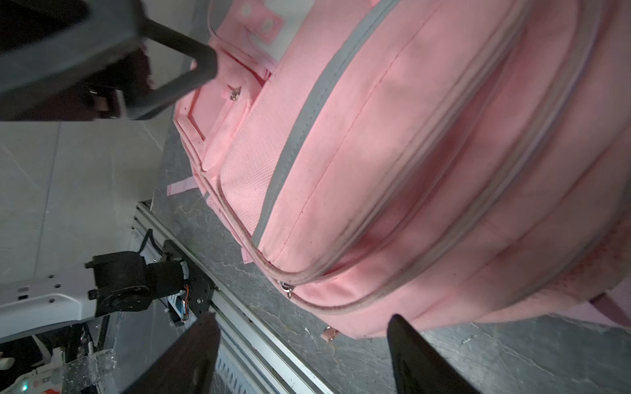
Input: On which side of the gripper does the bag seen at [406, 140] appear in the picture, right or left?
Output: right
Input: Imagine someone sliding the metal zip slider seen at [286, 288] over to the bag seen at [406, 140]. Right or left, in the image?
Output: right
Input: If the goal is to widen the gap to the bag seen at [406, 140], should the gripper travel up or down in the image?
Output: down
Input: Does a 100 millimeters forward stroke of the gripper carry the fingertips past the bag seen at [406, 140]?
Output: yes
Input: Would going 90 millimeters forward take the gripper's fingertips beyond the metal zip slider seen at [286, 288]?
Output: yes
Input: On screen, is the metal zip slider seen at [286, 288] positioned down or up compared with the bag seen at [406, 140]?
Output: down
